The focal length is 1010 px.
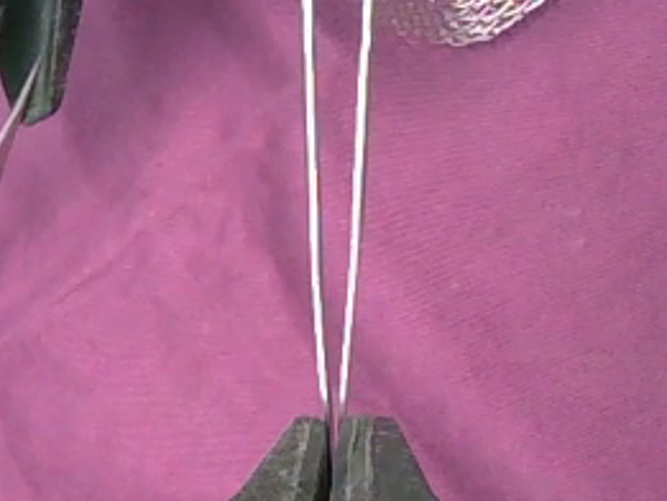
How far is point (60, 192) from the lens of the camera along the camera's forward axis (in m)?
0.310

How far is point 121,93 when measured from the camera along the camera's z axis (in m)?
0.307

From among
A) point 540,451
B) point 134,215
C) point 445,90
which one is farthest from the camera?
point 134,215

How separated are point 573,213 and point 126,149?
5.27 inches

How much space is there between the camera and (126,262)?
0.296m

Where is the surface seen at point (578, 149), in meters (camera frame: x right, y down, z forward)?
(0.061, -0.025, 0.250)

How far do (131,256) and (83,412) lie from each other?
47 mm

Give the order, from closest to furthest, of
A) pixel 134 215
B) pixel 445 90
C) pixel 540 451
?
pixel 540 451 → pixel 445 90 → pixel 134 215

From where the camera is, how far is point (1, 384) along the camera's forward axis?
0.306 metres

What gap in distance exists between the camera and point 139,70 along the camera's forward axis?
1.003 feet

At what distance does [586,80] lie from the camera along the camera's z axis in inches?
9.94

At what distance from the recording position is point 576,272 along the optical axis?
9.63 inches

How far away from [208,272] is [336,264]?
0.039 metres

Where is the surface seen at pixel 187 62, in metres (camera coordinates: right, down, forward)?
(-0.042, -0.054, 0.299)

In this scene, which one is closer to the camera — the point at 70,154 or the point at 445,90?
the point at 445,90

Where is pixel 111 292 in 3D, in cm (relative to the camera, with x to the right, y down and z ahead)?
(-6.4, 1.3, 29.6)

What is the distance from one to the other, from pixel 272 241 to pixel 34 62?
76mm

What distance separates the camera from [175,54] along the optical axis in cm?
30.1

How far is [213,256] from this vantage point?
285mm

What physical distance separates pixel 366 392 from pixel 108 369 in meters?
0.080

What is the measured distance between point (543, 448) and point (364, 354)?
52 millimetres

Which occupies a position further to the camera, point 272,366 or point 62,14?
point 272,366

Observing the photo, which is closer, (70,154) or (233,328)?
(233,328)
